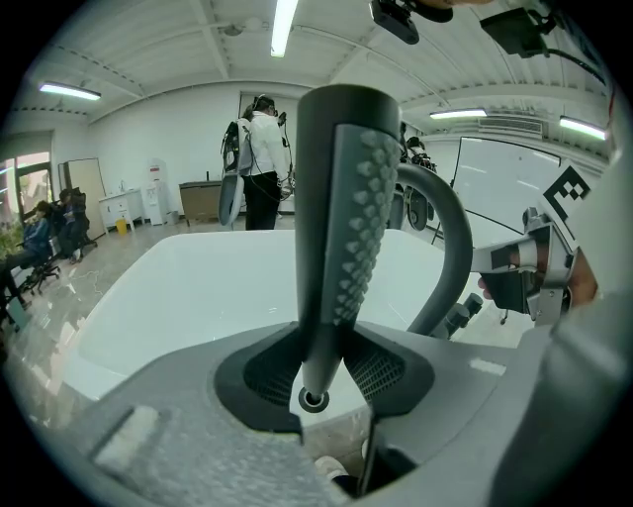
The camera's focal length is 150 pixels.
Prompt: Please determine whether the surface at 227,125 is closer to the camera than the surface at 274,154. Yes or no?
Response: no

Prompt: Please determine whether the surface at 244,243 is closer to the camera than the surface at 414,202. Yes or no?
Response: yes

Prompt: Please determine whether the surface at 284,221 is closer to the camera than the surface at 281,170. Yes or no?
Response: no

